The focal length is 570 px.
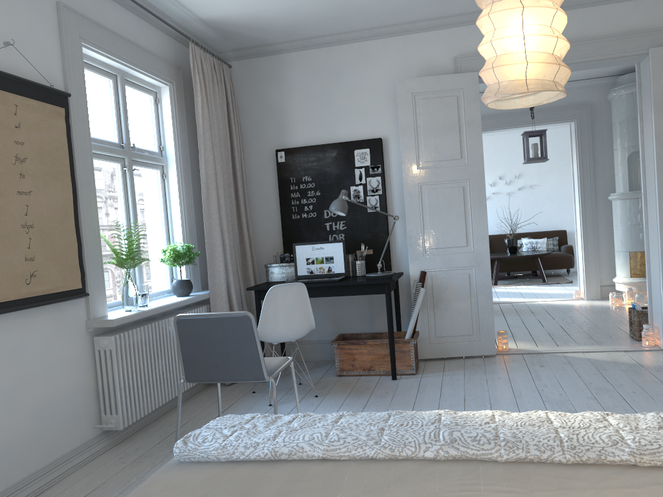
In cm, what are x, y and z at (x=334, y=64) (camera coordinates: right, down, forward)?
(3, -169, 499)

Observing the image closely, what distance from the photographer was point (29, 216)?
2.82m

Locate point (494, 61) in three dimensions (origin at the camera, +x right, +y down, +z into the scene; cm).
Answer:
(61, -74, 215)

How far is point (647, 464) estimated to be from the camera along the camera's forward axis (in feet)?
4.27

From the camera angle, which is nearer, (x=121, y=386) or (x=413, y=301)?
(x=121, y=386)

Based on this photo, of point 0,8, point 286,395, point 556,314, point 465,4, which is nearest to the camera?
point 0,8

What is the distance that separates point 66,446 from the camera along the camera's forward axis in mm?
3032

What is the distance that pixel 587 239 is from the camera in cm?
740

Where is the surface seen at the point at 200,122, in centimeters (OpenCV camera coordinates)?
(-99, -103, 434)

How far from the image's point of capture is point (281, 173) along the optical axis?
510cm

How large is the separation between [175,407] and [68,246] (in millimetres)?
1487

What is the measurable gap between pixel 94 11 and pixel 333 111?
2114 millimetres

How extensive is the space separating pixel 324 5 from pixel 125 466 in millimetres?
3380

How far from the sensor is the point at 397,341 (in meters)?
4.39

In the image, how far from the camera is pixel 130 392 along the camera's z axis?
3392 millimetres

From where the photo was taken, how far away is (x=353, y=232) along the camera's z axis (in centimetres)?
499

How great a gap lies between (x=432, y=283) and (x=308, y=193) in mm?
1329

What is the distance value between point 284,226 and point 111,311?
6.22ft

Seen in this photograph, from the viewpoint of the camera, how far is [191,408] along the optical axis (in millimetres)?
3969

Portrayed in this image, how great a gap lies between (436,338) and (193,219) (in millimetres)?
2226

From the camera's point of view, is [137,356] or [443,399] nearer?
[137,356]

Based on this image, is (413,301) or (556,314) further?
(556,314)

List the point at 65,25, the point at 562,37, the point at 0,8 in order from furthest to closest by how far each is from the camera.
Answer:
the point at 65,25 → the point at 0,8 → the point at 562,37
